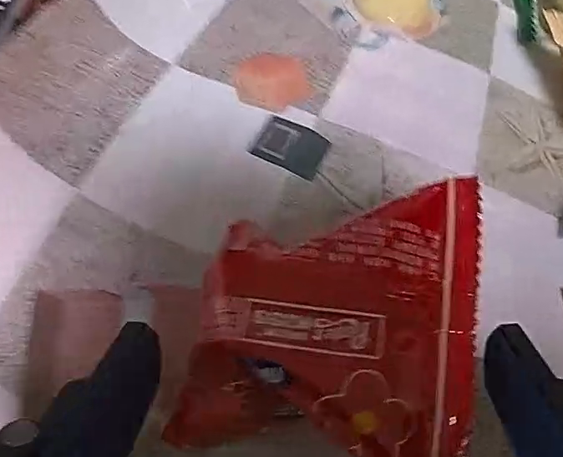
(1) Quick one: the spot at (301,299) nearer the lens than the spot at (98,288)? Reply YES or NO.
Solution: YES
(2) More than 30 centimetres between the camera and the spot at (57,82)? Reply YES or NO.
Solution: NO
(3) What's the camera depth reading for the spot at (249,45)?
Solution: 20.1 centimetres
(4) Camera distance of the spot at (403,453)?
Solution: 9.0 centimetres
